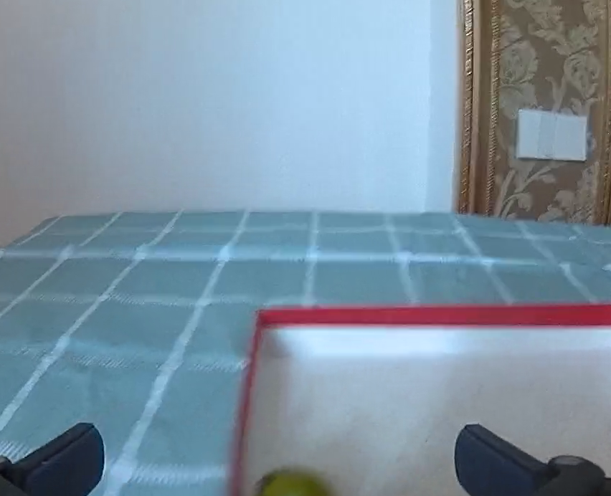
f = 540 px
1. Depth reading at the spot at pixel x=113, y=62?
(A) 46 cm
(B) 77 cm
B
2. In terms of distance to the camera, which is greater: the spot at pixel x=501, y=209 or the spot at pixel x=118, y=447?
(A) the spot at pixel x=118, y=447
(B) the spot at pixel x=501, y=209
B
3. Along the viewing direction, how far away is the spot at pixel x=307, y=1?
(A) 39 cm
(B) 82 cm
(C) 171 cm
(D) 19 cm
B
